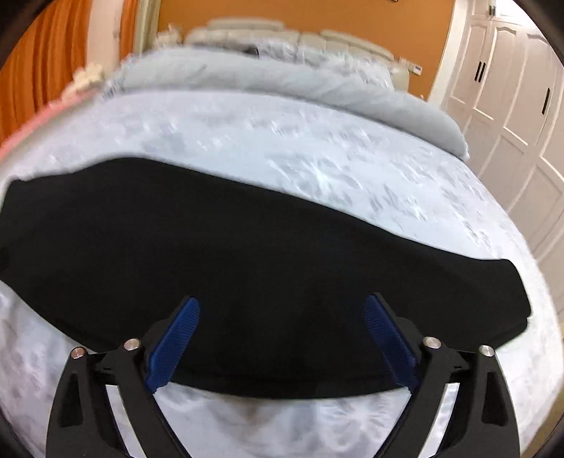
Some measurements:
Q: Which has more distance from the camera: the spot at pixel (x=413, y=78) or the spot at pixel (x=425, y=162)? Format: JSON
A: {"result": "spot at pixel (x=413, y=78)"}
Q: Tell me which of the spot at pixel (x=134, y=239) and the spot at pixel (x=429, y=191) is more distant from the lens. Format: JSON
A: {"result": "spot at pixel (x=429, y=191)"}
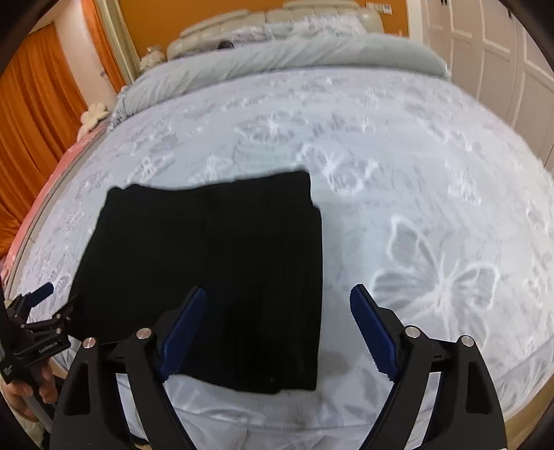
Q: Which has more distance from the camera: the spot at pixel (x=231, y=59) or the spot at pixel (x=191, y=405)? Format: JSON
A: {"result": "spot at pixel (x=231, y=59)"}
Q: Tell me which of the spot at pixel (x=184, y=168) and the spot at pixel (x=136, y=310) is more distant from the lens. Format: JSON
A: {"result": "spot at pixel (x=184, y=168)"}
